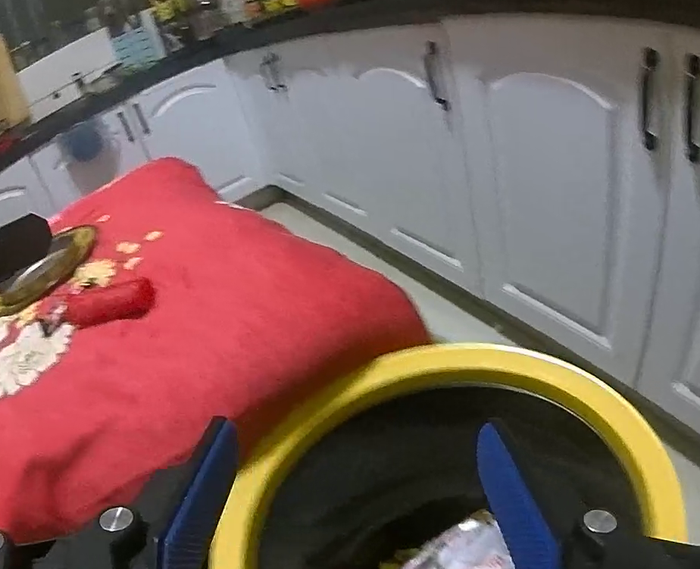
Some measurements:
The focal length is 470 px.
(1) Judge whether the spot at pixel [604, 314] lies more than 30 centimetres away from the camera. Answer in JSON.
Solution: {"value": true}
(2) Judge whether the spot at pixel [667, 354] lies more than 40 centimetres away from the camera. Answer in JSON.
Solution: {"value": true}
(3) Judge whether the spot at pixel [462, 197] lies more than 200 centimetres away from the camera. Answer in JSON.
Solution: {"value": false}
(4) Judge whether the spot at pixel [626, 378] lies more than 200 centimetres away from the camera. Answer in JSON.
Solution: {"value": false}
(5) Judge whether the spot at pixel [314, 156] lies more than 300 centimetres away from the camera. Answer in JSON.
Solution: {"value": false}
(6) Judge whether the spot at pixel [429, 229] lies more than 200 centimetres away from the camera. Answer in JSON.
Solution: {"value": false}
